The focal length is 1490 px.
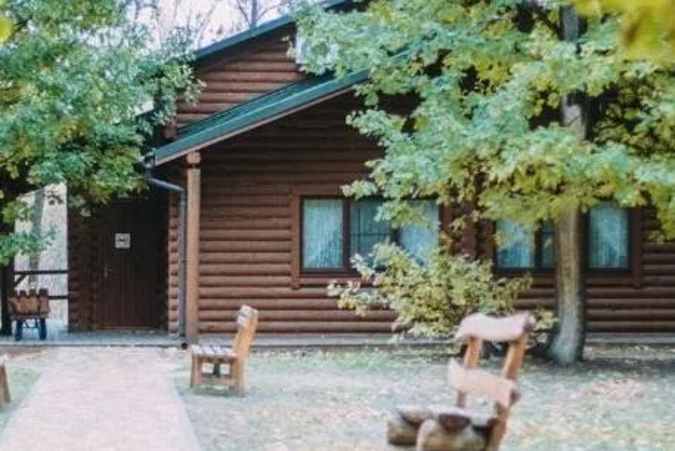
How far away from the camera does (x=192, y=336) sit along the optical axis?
85.8ft

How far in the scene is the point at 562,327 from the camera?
2409cm

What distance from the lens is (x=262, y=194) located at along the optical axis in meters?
27.4

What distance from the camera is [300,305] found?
90.0ft

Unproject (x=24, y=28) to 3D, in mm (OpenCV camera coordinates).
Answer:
(-5841, -3656, 28039)

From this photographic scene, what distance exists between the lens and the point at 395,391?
63.0ft

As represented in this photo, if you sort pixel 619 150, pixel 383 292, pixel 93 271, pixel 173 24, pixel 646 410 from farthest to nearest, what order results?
1. pixel 173 24
2. pixel 93 271
3. pixel 383 292
4. pixel 619 150
5. pixel 646 410

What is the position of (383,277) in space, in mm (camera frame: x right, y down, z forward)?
(750, 850, 24459)

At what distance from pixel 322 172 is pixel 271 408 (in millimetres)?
10797

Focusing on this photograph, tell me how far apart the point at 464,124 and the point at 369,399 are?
5.53m

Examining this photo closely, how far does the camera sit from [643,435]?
14.5 metres

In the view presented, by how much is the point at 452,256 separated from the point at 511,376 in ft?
47.6

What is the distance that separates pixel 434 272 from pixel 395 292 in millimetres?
721

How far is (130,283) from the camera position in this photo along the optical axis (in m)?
31.0

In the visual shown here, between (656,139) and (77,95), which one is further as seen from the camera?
(77,95)

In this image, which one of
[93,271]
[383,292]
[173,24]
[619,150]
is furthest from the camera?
[173,24]

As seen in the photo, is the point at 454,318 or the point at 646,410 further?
the point at 454,318

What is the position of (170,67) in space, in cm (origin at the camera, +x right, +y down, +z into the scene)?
(-323, -305, 2902)

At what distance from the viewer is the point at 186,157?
25909 mm

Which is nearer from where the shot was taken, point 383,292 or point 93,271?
point 383,292

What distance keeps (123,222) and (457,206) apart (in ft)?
24.8

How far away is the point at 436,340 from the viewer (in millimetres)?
27825

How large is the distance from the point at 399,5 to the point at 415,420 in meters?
12.9
